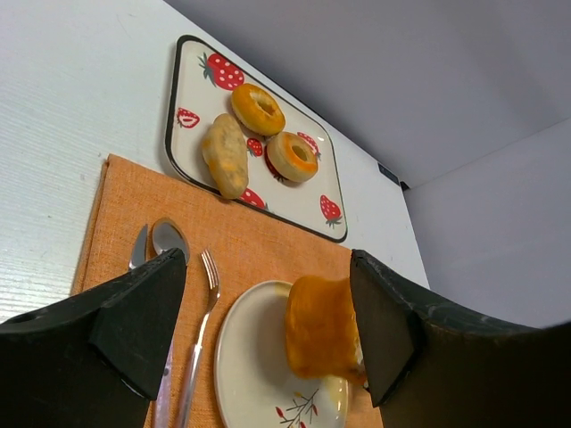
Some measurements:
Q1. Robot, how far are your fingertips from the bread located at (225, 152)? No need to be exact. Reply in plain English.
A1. The bread located at (225, 152) is located 30 cm from the end effector's fingertips.

